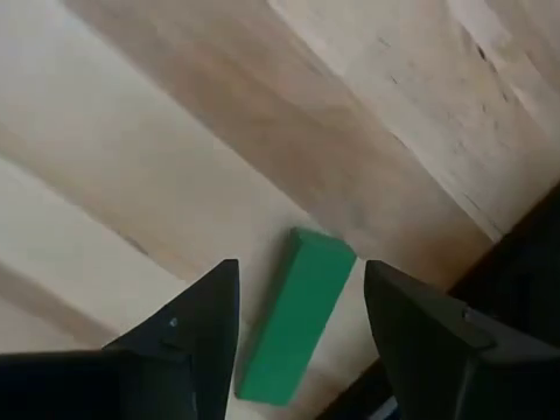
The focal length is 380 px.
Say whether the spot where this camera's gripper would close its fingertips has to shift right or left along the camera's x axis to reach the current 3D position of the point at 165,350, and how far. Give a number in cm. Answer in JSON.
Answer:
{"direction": "left", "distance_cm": 2.8}

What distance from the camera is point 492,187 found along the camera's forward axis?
160mm

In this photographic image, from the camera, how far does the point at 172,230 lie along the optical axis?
0.479 feet

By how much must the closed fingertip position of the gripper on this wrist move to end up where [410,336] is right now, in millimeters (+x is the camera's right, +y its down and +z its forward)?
(18, 8, -28)

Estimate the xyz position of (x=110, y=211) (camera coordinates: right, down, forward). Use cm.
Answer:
(-6.3, 0.1, 14.0)

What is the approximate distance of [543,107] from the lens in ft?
0.499

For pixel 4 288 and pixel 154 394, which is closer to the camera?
pixel 154 394

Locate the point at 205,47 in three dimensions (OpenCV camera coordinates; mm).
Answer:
(-25, -54, 126)

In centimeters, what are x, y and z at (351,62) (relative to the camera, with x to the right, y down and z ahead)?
(2.6, -5.3, 13.5)

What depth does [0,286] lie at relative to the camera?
0.143 m

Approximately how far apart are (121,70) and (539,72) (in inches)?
6.10

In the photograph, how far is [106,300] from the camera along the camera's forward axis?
152mm

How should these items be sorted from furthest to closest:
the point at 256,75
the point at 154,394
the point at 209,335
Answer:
the point at 256,75, the point at 209,335, the point at 154,394

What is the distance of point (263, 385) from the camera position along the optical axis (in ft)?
0.525

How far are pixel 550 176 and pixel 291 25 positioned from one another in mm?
128

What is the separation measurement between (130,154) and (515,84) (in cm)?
14.8

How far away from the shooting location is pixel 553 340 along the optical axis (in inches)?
5.25

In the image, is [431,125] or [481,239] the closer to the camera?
[431,125]

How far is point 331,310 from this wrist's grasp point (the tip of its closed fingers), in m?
0.051

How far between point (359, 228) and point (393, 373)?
0.248ft

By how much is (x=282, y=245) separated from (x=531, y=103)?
114 millimetres

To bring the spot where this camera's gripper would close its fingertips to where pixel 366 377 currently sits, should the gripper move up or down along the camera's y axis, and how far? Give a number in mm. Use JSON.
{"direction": "down", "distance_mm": 61}

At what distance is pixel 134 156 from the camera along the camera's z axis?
13.5 cm

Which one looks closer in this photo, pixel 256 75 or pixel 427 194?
pixel 256 75

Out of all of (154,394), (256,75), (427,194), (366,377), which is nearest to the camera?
(154,394)

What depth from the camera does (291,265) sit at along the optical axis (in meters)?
0.148

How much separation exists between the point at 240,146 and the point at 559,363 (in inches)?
4.46
